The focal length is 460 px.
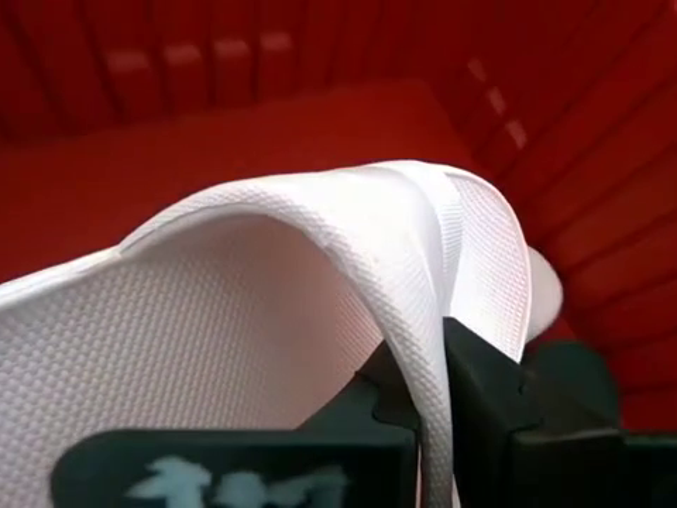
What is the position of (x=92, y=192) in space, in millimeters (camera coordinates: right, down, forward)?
(-160, -40, 315)

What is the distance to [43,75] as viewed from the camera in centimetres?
27.3

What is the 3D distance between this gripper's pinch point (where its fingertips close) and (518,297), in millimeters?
68

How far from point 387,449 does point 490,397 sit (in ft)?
0.117

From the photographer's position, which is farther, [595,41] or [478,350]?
[595,41]

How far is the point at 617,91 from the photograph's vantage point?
25.4 centimetres

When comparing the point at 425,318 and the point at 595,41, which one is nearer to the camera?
the point at 425,318

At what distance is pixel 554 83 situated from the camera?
293 mm

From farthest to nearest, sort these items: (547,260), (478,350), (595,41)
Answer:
(547,260)
(595,41)
(478,350)

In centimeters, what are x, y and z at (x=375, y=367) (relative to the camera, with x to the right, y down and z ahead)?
(0.6, 1.9, 7.6)

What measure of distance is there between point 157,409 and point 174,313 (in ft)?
0.084

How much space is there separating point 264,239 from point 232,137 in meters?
0.253

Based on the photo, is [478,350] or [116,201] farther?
[116,201]

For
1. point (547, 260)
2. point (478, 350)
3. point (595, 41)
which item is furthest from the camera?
point (547, 260)

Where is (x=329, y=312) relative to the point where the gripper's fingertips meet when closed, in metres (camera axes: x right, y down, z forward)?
(-0.023, -0.002, 0.024)

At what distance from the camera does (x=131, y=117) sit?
1.071 feet

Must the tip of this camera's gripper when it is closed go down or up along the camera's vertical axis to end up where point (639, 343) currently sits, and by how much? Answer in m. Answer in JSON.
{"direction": "down", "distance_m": 0.041}

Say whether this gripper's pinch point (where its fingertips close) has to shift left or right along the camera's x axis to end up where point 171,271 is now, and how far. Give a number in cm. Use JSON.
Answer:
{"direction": "left", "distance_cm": 6.2}

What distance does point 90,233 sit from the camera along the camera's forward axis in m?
0.306

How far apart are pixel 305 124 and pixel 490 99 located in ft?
0.484

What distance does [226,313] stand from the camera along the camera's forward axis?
126 mm

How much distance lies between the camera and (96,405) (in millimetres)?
116

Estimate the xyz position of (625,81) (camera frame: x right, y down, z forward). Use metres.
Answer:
(0.166, -0.100, 0.248)

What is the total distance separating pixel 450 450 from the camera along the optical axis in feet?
0.240

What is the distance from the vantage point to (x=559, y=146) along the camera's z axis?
0.992 feet

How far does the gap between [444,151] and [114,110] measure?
0.813 ft

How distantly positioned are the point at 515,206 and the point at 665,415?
18.0 cm
